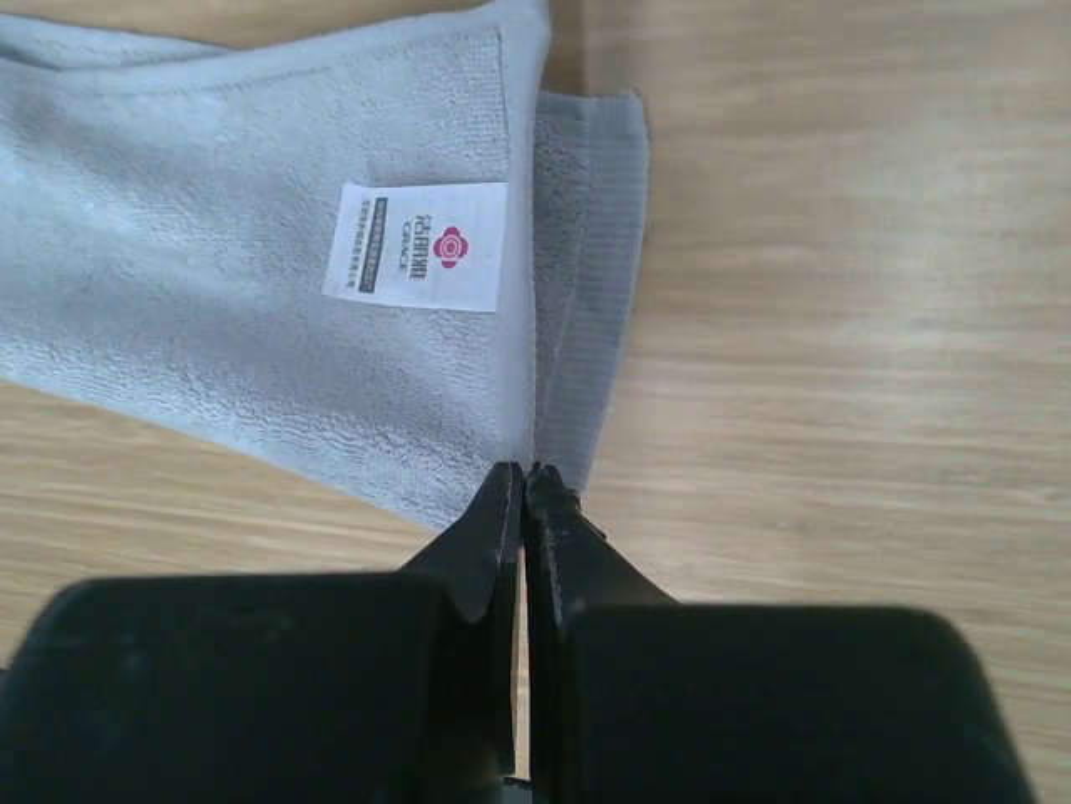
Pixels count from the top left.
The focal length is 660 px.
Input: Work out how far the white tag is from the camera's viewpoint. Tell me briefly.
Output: Depth: 189 millimeters.
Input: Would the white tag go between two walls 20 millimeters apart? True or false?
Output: false
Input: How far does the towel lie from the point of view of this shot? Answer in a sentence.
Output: I'd say 205 millimeters.
